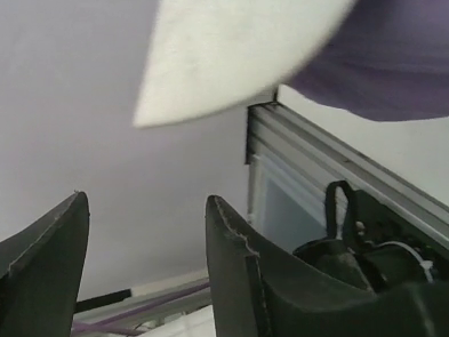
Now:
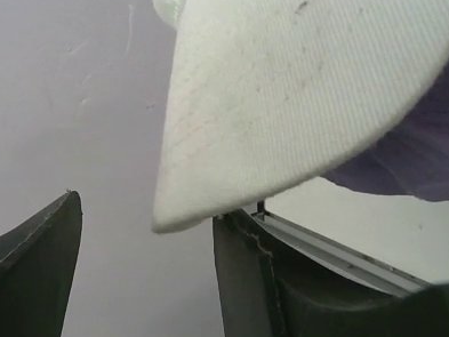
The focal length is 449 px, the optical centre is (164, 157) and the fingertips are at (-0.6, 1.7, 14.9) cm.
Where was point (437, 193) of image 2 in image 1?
[378, 116]
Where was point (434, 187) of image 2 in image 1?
[371, 112]
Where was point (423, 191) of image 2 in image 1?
[364, 114]
